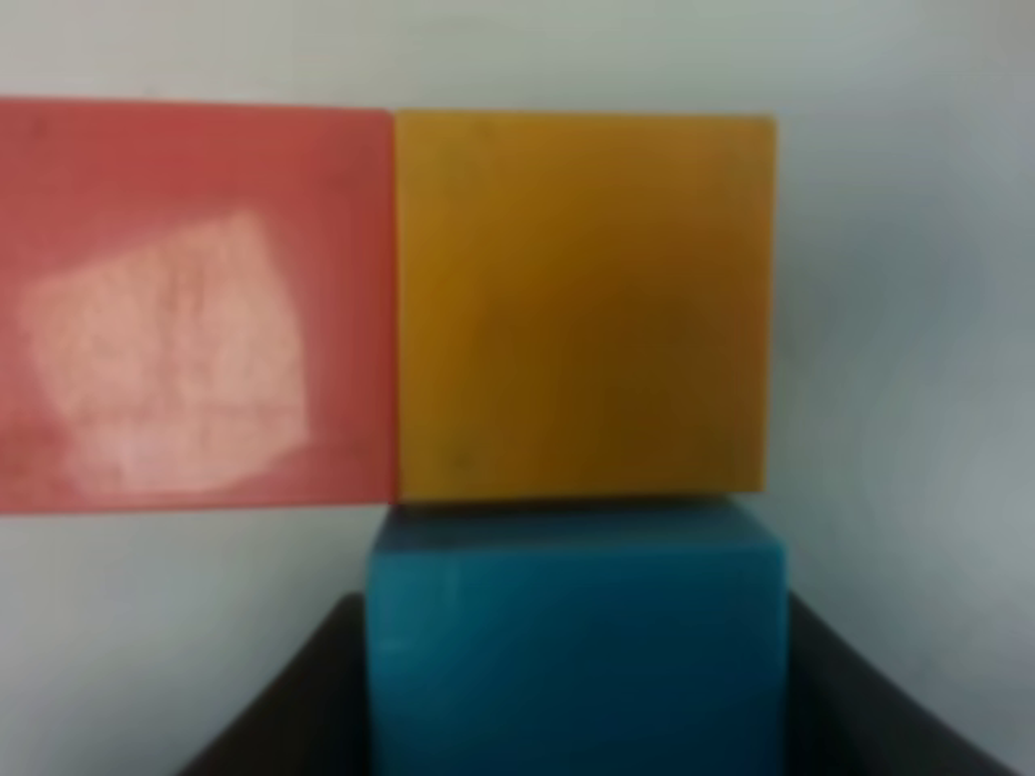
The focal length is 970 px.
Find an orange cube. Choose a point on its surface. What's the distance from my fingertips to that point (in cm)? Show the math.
Where the fingertips would meet: pixel (551, 644), depth ≈ 12.0 cm
Orange cube: pixel (582, 301), depth ≈ 9.8 cm
Forward = object depth - fingertip depth = 9.8 - 12.0 = -2.2 cm
Right of the fingertips ≈ 0.2 cm
Down from the fingertips ≈ -4.0 cm
Straight-line distance = √(forward² + right² + down²) = √((-2.2)² + 0.2² + (-4.0)²) = 4.6 cm
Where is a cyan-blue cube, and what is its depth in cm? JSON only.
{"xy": [574, 647], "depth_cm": 10.0}
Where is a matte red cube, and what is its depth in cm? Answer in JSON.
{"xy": [194, 307], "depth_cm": 9.7}
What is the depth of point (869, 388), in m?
0.15
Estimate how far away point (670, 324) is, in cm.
10.0
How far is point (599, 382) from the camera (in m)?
0.10
